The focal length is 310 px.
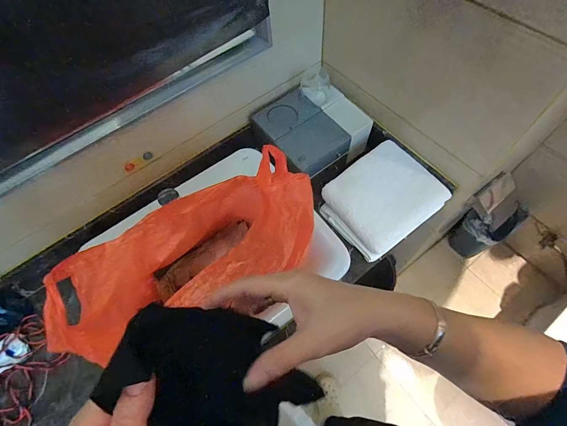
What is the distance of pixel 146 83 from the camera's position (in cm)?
68.5

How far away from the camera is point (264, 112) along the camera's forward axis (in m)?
0.85

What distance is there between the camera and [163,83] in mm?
702

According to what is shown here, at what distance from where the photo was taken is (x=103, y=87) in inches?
25.42

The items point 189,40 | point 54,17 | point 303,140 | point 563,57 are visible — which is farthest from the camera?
point 303,140

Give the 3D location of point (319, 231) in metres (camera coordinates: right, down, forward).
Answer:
(0.086, 0.044, 0.725)

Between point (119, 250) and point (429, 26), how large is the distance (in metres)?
0.72

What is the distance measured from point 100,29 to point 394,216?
75.2cm

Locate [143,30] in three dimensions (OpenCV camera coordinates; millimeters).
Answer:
(-284, -370, 625)

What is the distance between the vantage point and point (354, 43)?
0.79 metres

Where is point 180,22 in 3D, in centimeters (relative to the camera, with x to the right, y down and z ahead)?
(-21.3, -39.3, 63.6)

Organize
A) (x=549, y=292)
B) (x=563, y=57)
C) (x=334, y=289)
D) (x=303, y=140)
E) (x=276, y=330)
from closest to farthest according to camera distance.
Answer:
(x=334, y=289) → (x=276, y=330) → (x=563, y=57) → (x=303, y=140) → (x=549, y=292)

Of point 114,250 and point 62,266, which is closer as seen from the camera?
point 62,266

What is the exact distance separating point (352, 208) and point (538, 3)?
483 mm

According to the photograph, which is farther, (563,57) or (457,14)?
(457,14)

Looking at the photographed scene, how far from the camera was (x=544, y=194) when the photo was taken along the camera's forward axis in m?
1.23

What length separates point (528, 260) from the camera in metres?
1.39

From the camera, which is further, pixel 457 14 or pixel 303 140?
pixel 303 140

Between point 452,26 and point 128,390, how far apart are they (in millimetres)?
712

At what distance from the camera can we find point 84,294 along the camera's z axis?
18.72 inches

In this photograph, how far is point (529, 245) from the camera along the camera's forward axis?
4.459 feet

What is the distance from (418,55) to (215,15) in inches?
17.31

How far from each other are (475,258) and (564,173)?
0.49 m
